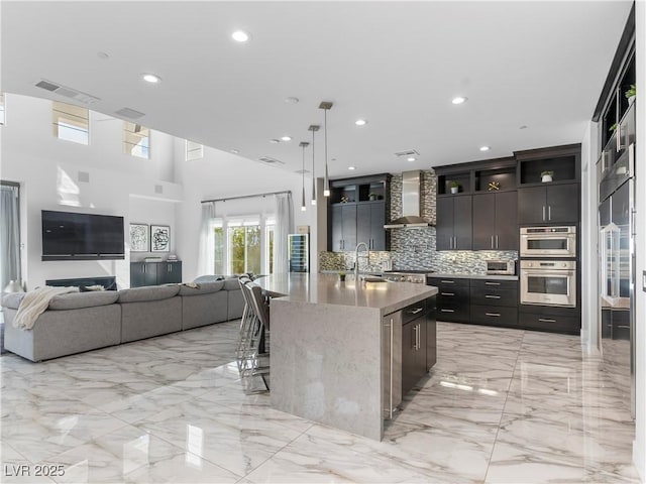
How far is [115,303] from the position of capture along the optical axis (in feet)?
15.5

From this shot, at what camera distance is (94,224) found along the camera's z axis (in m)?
8.30

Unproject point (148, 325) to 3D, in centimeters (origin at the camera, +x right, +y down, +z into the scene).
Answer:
(-238, 114, 509)

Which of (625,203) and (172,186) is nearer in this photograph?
(625,203)

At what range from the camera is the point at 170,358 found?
4.29 meters

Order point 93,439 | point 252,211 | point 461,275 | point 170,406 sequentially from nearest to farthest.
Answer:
point 93,439 → point 170,406 → point 461,275 → point 252,211

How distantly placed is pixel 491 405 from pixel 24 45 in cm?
460

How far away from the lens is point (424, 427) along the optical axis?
2.67 metres

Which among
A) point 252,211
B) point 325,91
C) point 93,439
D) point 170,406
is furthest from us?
point 252,211

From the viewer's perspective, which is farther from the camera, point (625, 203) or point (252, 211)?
point (252, 211)

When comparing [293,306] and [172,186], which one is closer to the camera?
[293,306]

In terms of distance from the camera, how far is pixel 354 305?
2607 millimetres

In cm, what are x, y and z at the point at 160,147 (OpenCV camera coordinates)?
(-451, -263, 1038)

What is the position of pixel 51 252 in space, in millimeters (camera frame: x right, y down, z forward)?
(-5495, 215, 7559)

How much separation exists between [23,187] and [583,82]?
910 centimetres

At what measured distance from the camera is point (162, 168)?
10.5 meters

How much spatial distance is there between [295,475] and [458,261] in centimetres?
568

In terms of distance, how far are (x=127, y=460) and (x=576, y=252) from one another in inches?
237

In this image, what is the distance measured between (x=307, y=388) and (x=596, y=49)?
134 inches

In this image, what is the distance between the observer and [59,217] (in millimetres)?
7664

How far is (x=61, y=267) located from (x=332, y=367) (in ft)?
25.0

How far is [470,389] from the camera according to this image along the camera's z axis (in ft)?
11.1

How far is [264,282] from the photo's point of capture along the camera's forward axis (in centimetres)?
426
